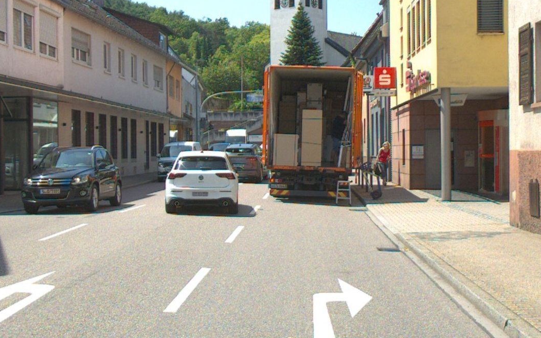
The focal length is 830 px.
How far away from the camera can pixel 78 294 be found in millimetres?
8942

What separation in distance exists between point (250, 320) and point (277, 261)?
4091 mm

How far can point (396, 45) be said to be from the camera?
3281 centimetres

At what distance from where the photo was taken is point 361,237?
15212mm

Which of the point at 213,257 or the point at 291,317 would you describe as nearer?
the point at 291,317

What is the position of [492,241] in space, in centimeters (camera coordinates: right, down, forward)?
(358, 112, 1343)

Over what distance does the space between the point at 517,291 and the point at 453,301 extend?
0.65 metres

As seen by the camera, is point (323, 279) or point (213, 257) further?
point (213, 257)

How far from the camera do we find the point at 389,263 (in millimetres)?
11876

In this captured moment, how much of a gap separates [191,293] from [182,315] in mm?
1240

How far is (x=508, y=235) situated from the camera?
46.8 ft

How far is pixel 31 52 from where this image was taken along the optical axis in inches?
1137

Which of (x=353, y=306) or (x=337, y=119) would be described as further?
(x=337, y=119)

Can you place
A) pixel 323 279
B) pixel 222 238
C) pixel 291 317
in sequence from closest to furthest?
pixel 291 317, pixel 323 279, pixel 222 238

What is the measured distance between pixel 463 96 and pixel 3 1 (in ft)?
49.2

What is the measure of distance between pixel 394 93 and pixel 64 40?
43.2 feet

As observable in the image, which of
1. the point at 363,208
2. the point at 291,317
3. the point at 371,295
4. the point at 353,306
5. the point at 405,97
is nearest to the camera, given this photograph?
the point at 291,317

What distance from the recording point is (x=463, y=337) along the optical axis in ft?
23.5

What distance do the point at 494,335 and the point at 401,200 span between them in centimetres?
1698

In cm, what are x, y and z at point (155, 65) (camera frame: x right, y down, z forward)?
(-686, -586, 4909)

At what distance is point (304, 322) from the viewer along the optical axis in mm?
7642

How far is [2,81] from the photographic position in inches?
939

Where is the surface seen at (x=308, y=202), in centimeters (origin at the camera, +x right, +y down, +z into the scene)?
(111, 94, 2435)
